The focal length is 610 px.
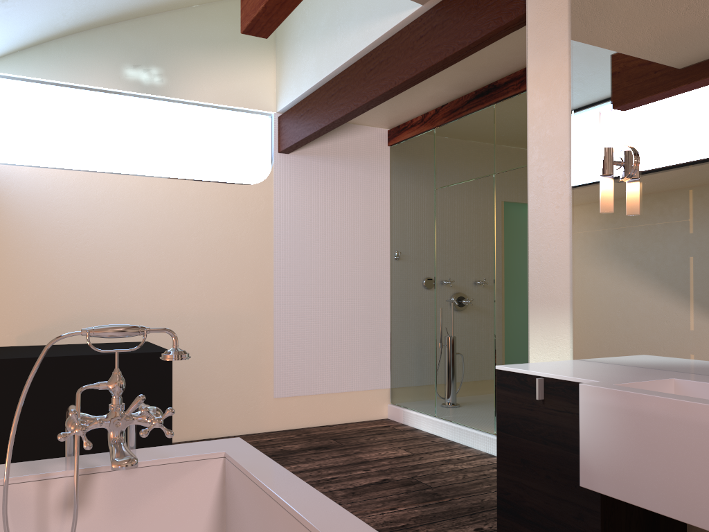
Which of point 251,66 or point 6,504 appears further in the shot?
point 251,66

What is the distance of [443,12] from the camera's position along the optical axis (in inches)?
117

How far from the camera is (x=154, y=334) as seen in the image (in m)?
4.40

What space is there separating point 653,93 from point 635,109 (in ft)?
0.23

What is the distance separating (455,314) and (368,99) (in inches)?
67.5

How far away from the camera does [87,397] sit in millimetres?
3173

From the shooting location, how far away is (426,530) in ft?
9.32

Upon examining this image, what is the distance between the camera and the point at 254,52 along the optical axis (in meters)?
4.83

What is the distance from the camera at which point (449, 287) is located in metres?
4.57

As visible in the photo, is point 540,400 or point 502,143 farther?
point 502,143

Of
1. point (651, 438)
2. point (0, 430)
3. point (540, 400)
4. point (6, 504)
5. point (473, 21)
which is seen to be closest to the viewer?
point (6, 504)

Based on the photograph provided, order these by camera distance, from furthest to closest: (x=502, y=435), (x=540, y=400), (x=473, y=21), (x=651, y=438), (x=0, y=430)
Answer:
(x=0, y=430), (x=473, y=21), (x=502, y=435), (x=540, y=400), (x=651, y=438)

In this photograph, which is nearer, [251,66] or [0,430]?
[0,430]

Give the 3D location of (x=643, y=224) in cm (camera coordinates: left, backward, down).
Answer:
(-91, -193, -21)

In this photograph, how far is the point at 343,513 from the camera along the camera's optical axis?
1.22 meters

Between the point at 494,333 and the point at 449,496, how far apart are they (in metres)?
1.24

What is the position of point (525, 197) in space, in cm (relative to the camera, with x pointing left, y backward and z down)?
(-108, -388, -59)

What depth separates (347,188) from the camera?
515cm

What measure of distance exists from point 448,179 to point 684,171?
2838 millimetres

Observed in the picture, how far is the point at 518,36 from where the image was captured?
346 cm

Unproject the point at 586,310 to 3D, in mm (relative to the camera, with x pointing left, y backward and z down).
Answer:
(-805, -2127, 70)

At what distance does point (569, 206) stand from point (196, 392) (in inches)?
127

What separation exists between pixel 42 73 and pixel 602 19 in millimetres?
3607
